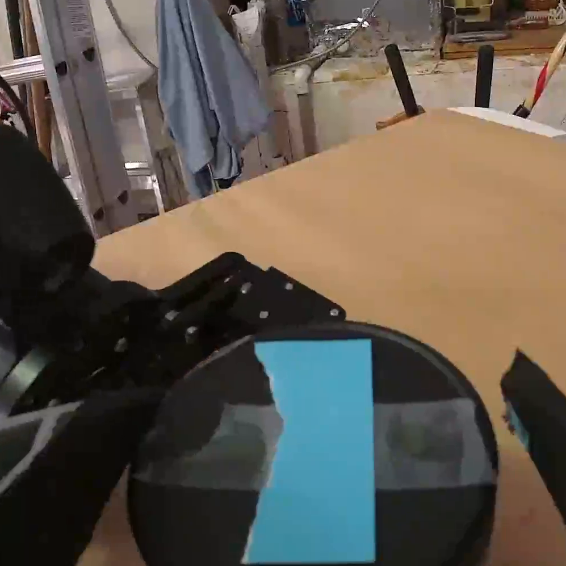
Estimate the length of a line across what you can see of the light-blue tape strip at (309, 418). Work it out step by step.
Physical span ≈ 4.1 cm
Endpoints: (309, 340), (309, 563)
Apparent span = 563 - 340 = 223 px
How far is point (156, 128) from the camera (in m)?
1.396
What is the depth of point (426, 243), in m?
0.298
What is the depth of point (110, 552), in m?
0.175
